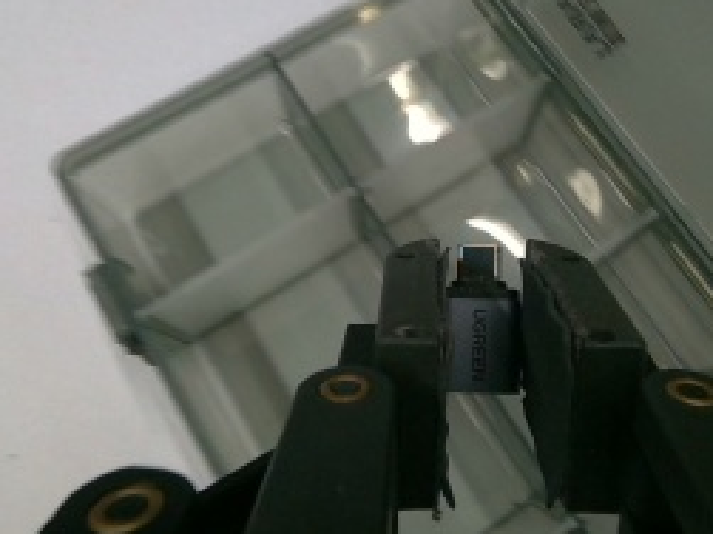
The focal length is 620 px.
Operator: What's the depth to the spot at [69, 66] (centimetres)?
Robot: 22.5
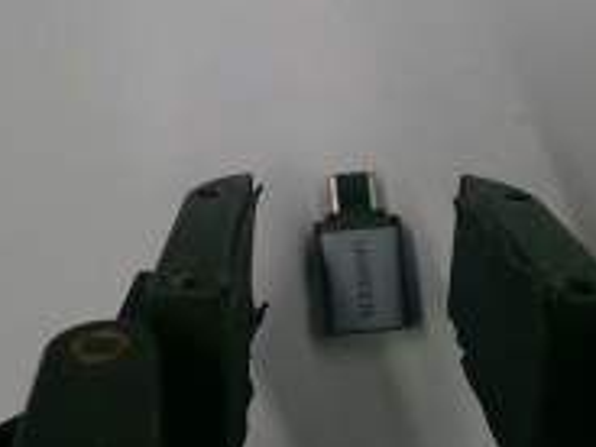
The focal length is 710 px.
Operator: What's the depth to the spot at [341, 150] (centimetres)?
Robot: 12.4
